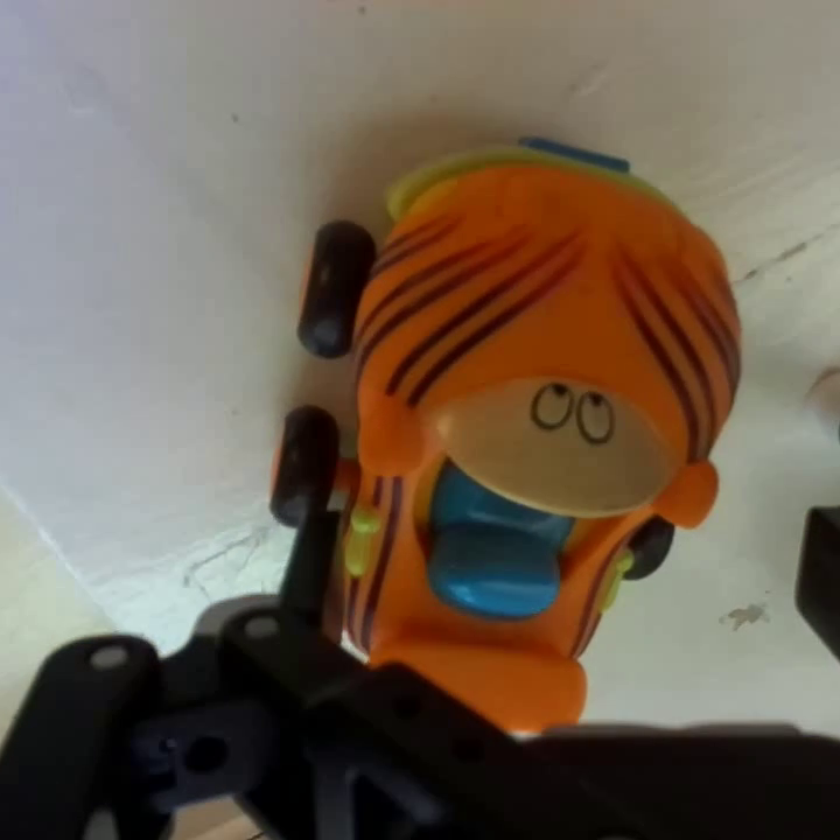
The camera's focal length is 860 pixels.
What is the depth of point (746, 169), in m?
0.201
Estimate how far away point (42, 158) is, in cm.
18.3
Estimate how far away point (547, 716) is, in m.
0.179
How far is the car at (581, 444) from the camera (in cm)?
16.4
